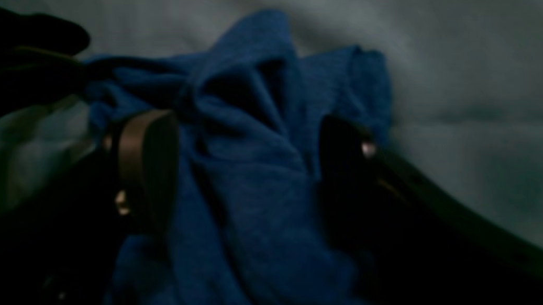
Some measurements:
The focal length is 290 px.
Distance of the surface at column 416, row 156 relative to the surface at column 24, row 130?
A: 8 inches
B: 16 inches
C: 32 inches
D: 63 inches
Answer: B
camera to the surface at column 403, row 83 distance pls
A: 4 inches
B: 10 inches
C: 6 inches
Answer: C
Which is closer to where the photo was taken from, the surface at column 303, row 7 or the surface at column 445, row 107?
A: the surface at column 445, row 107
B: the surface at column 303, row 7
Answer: A
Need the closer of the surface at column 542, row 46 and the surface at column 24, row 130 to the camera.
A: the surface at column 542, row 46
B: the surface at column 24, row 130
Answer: A
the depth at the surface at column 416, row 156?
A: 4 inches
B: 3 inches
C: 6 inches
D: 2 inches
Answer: C
